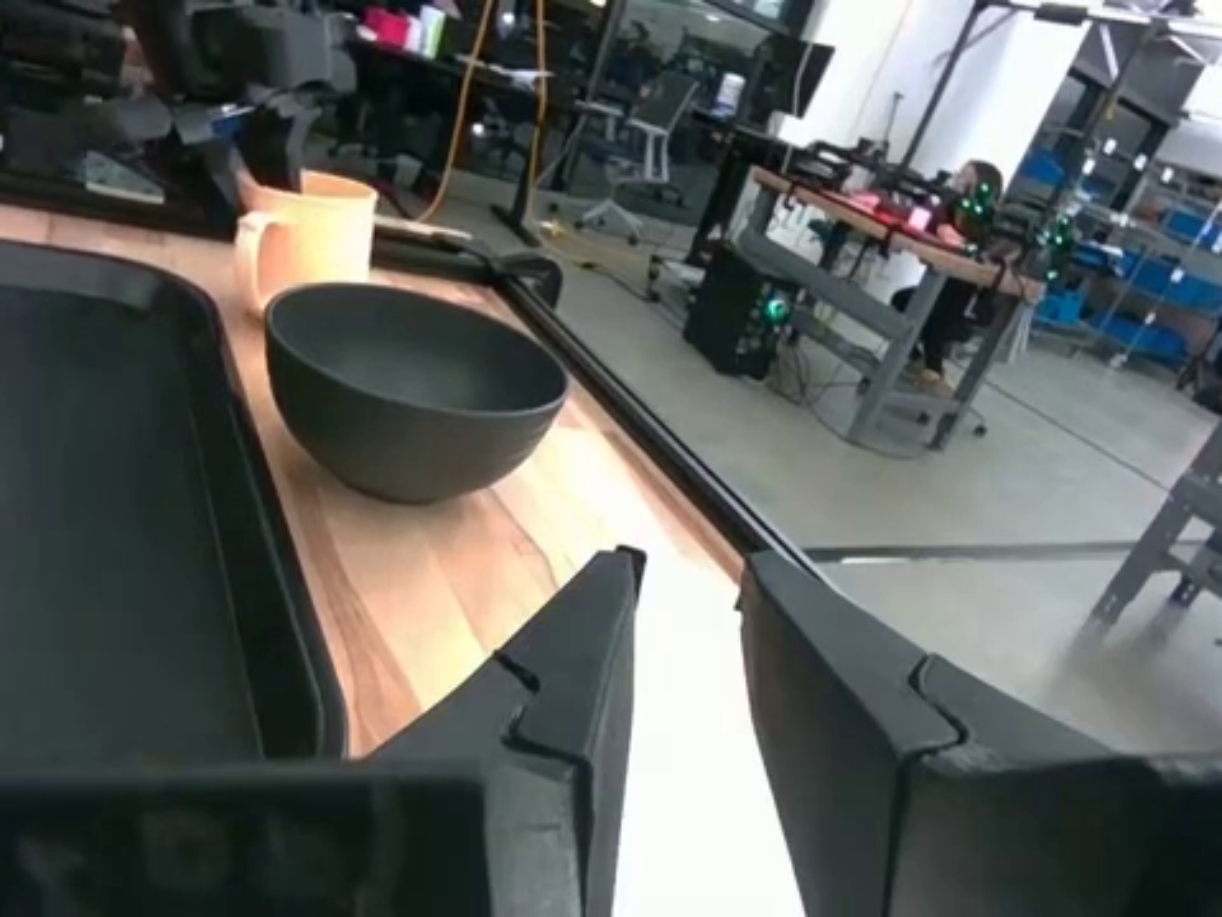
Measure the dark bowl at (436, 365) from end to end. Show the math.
Real size ≈ 12.3 cm
Endpoints: (269, 355), (539, 439)
Size in pixels = √((539 − 269)² + (439 − 355)²) = 283 px
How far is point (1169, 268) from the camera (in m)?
4.757
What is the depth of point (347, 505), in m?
0.383
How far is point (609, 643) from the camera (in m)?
0.078
